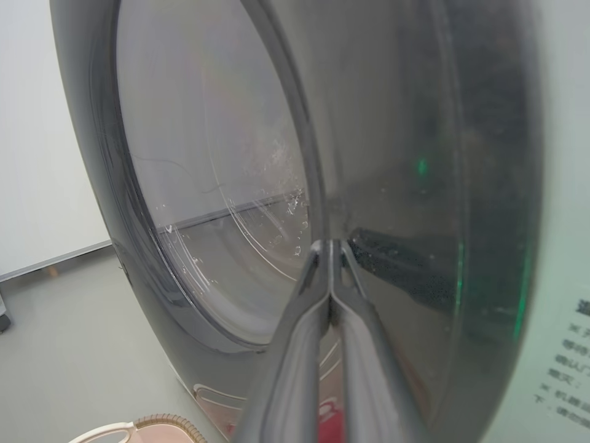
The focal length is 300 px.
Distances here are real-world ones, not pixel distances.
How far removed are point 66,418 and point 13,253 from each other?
0.708 m

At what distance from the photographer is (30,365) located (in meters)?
0.692

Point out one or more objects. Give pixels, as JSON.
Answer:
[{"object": "door", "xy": [393, 154]}]

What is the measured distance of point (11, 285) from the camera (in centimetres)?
107.2

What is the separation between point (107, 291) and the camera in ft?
3.236

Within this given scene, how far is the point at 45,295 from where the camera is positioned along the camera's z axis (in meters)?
0.999

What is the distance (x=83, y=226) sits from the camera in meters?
1.101

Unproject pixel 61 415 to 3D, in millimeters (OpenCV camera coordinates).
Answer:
(-445, 368, 558)

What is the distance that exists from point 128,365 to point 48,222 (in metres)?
0.651

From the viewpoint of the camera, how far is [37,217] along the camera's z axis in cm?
102.1

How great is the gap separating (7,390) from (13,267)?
21.40 inches

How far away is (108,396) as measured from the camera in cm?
59.2

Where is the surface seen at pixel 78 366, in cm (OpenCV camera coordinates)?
(-49.1, 32.8, 68.0)

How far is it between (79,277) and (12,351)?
37.0 cm

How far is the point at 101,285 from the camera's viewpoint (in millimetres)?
1027
